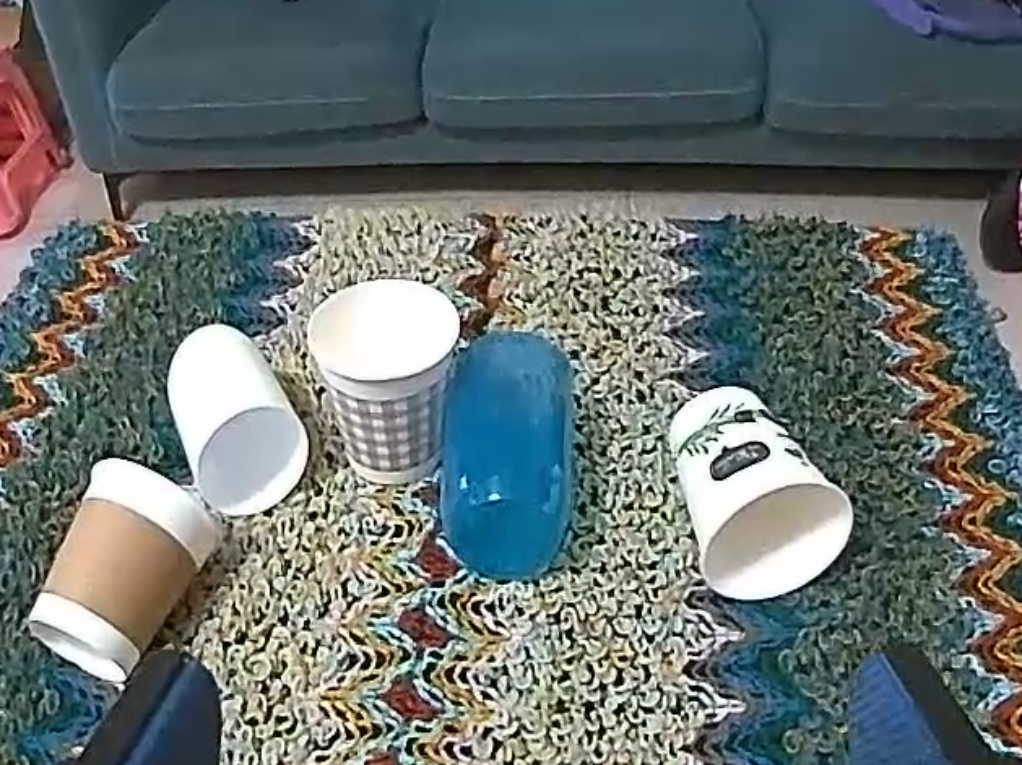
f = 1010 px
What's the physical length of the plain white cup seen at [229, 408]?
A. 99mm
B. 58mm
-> A
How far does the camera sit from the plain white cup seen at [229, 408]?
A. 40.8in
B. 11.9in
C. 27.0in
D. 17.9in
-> D
